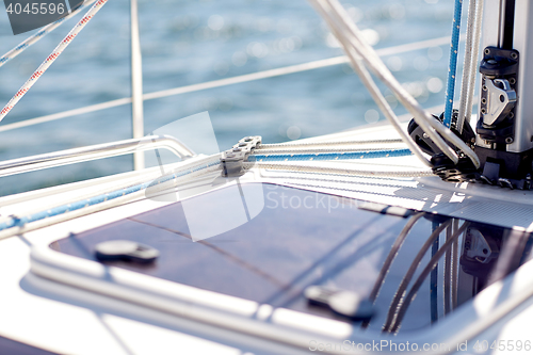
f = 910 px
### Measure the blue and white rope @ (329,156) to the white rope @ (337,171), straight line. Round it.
approx. 0.1 m

